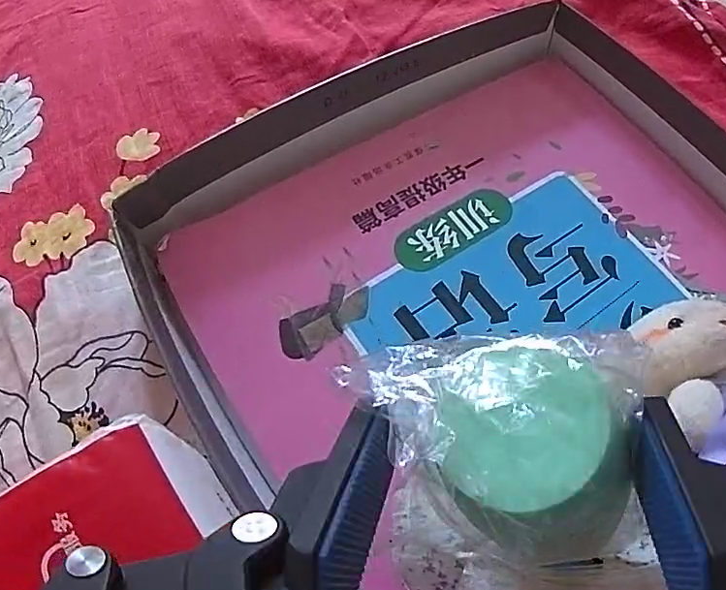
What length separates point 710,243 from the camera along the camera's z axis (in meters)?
0.217

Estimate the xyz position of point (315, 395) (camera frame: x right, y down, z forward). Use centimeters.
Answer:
(-1.7, 3.4, 20.1)

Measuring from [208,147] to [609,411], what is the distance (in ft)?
0.577

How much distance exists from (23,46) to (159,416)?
0.274 metres

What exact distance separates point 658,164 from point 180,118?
0.741 ft

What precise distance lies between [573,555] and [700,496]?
3.9 centimetres

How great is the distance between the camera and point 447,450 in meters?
0.110

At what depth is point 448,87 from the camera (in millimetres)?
256

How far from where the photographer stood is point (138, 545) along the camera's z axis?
0.351 ft

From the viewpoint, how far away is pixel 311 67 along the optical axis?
10.92 inches

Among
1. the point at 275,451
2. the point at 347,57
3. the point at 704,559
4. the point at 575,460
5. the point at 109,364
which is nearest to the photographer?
the point at 704,559

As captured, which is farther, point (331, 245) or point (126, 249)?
point (331, 245)

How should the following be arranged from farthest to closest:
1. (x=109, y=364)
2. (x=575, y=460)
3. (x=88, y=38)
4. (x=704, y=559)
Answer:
(x=88, y=38) > (x=109, y=364) > (x=575, y=460) > (x=704, y=559)

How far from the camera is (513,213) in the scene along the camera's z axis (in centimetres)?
22.9

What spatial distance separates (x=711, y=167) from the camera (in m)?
0.221

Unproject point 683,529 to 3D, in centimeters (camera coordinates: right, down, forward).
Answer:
(4.5, 3.5, 7.3)

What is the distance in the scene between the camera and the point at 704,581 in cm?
6.3

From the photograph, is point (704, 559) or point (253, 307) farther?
point (253, 307)

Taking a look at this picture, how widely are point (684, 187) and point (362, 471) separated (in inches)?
8.13

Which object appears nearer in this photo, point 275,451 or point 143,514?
point 143,514

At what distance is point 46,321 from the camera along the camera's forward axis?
0.722 feet

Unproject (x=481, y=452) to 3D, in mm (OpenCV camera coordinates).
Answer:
(21, 30, 107)

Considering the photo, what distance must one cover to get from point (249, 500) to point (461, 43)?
0.205 m
